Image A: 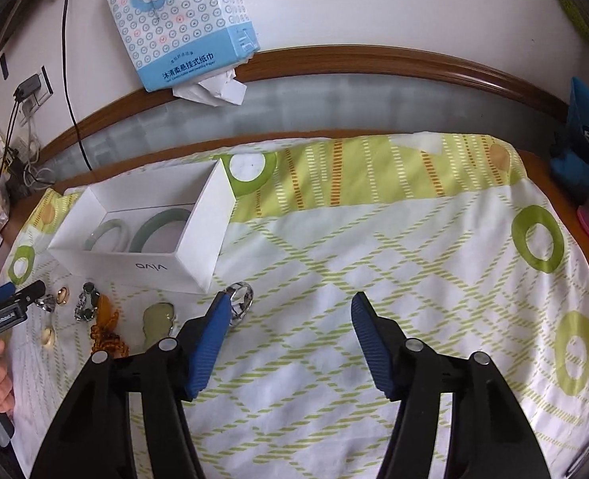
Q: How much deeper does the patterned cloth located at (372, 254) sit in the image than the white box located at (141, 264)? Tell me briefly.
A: 2.8 cm more distance.
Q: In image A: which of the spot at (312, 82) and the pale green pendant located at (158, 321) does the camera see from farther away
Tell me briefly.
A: The spot at (312, 82), I'd say.
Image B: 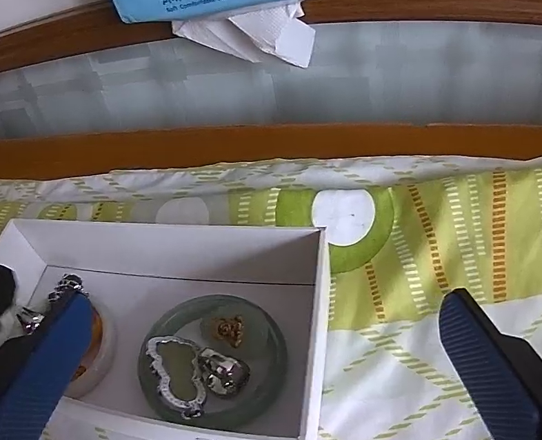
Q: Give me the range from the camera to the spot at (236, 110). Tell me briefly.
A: Its depth is about 40.6 cm.
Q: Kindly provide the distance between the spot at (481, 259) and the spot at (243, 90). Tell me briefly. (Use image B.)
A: Approximately 27.2 cm.
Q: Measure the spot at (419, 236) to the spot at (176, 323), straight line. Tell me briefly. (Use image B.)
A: Straight line: 13.2 cm.
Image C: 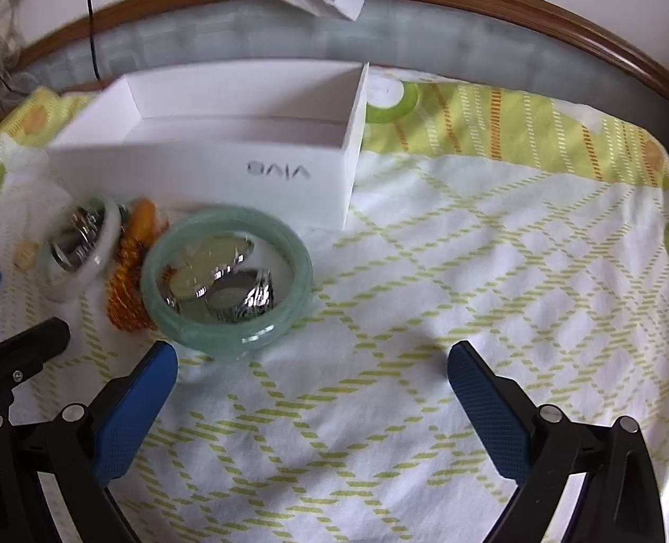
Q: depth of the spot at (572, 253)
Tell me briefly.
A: About 14.7 cm from the camera.
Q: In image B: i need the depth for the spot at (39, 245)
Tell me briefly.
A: It's roughly 23.5 cm from the lens.
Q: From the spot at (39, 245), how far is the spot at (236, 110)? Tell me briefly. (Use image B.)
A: That's roughly 23.9 cm.
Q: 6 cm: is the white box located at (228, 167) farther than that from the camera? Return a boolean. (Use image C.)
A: True
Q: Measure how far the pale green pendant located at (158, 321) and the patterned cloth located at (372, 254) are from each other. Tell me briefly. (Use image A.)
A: I get 15.5 cm.
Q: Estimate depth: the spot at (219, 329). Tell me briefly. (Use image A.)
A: It's about 9.4 cm away.
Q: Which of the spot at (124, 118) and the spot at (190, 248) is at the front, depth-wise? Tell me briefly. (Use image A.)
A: Closer: the spot at (190, 248)
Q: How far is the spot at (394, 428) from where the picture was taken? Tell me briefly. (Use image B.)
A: 16.2 cm or so.
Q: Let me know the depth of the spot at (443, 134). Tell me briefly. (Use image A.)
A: 18.8 cm, roughly.
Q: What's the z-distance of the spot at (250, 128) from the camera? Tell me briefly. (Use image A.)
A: It's roughly 37.8 cm from the lens.
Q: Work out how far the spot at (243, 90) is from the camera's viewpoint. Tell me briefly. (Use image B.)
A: Looks like 38.8 cm.
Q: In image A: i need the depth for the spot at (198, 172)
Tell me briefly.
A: Approximately 19.0 cm.
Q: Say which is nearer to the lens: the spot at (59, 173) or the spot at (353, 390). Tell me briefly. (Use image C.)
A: The spot at (353, 390), by the look of it.
